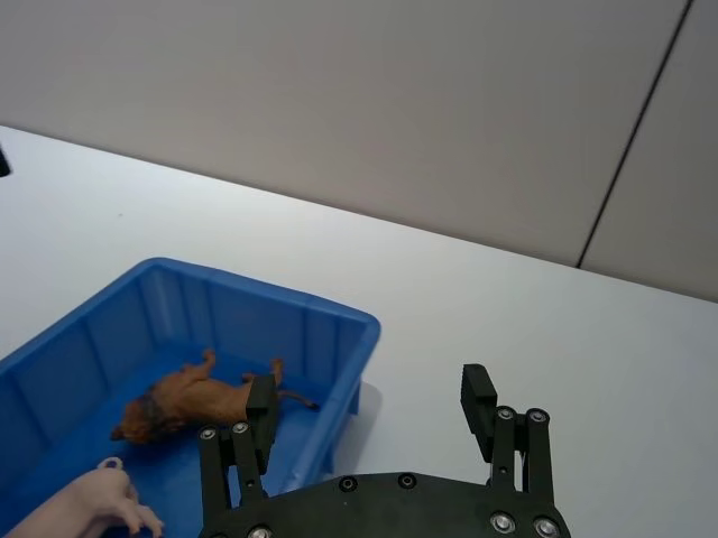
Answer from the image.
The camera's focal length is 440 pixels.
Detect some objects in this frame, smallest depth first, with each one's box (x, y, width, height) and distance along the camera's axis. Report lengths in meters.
1. pink toy pig: [6, 457, 158, 81], 0.218 m
2. blue plastic bin: [0, 259, 379, 279], 0.259 m
3. brown toy dog: [111, 350, 208, 94], 0.268 m

